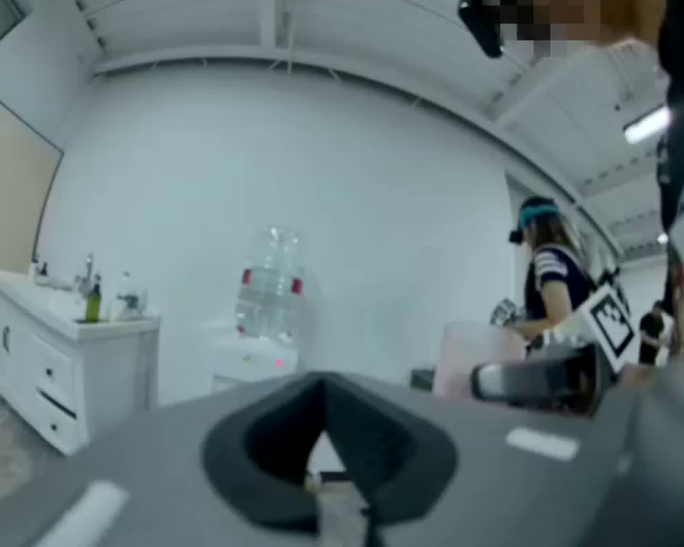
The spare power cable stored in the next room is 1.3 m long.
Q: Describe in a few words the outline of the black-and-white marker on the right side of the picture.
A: square, tilted
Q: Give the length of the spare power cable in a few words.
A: 1.3 m
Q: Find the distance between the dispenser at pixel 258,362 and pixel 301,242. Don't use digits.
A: Four hundred eighty-two millimetres.
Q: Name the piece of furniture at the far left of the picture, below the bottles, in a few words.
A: a white cabinet with drawers
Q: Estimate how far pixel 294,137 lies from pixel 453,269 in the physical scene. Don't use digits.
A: One thousand three hundred twenty-one millimetres.
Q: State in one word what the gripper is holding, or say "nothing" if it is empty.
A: unclear
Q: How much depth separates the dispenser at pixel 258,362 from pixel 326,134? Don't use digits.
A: Five hundred seventy millimetres.
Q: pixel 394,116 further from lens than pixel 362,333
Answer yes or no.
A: Yes.
